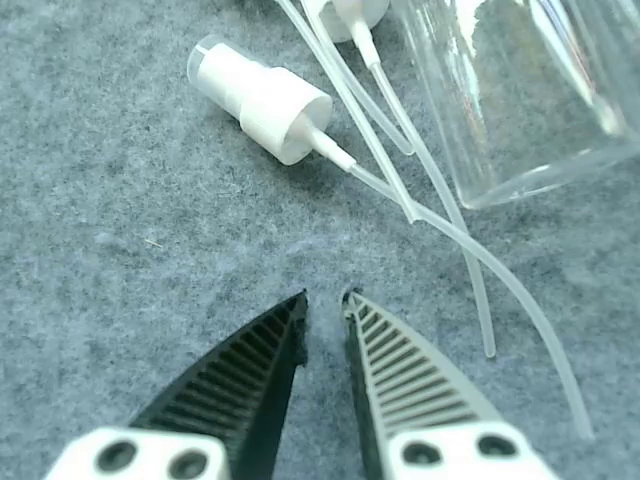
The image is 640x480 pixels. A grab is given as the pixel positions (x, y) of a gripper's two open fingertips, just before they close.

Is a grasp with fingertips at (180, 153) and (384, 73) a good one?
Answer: No

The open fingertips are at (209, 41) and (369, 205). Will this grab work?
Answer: Yes

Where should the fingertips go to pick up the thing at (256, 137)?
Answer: [[220, 33], [352, 214]]

